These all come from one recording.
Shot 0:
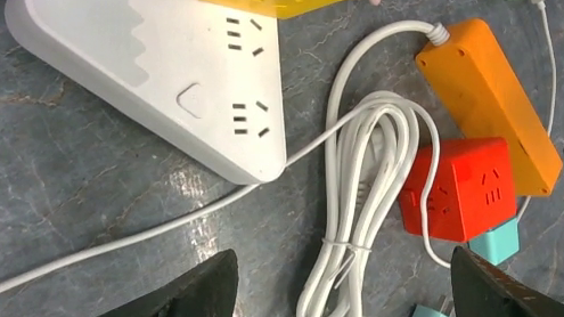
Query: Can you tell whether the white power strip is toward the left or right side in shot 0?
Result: left
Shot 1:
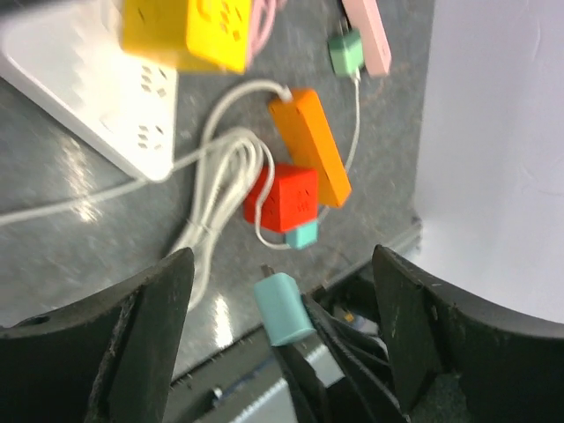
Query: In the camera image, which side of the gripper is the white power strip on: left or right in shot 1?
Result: left
